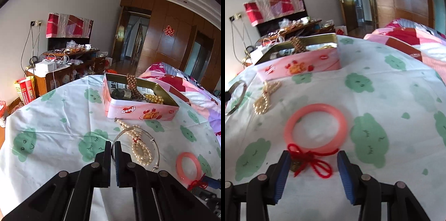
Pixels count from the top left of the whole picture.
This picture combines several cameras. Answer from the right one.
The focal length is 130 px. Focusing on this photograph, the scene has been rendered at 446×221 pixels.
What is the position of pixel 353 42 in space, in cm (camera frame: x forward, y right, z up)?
(34.3, 6.2, 20.9)

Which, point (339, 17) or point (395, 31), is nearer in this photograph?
point (395, 31)

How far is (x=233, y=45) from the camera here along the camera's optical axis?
917 millimetres

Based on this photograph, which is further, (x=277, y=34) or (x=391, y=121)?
(x=277, y=34)

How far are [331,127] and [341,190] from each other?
76 mm

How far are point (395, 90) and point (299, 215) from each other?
0.206 meters

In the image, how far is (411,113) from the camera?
148 millimetres

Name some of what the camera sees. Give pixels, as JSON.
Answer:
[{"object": "hoop", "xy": [234, 98]}, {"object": "red cord bow", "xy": [314, 160]}, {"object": "translucent pink bangle", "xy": [316, 128]}]

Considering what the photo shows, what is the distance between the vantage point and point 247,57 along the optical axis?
3.592ft

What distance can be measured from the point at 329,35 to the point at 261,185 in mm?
374

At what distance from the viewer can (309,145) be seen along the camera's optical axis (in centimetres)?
13.6

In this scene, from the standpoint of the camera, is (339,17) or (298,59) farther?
(339,17)

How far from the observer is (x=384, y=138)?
130mm

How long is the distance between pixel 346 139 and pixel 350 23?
354.7 centimetres

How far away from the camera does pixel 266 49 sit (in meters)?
0.938

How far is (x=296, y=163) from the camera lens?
4.59 inches

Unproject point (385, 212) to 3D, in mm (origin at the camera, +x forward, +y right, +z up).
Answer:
(75, 50, -84)

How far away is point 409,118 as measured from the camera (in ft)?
0.471
